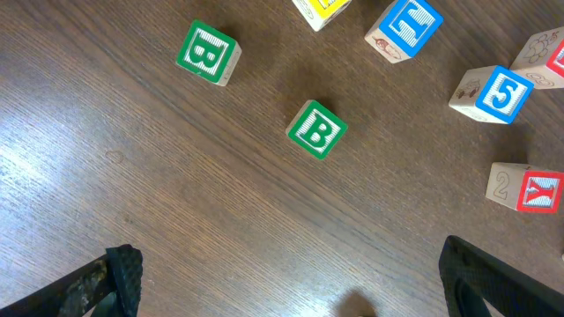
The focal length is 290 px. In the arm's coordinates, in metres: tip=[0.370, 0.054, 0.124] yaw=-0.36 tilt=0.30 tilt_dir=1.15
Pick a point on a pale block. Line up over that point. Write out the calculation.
Pale block: pixel (539, 61)
Going straight down, the gripper lands at: (277, 174)
Offset right in the image ~ 0.177 m
Offset up in the image ~ 0.085 m
Image right, in the arm's axes = (cos(yaw), sin(yaw)) = (cos(-0.36), sin(-0.36)) = (0.936, -0.352)
Image up, in the arm's axes = (-sin(yaw), cos(yaw)) = (0.352, 0.936)
Move = offset right * image right + offset up * image up = 0.177 * (0.936, -0.352) + 0.085 * (0.352, 0.936) = (0.196, 0.017) m
Goal = tip + move = (0.370, 0.054) + (0.196, 0.017) = (0.566, 0.071) m
Distance to move = sqrt(0.196**2 + 0.017**2) = 0.197 m
Lined up to begin with (within 0.02 m)? 0.197 >= 0.02, so no
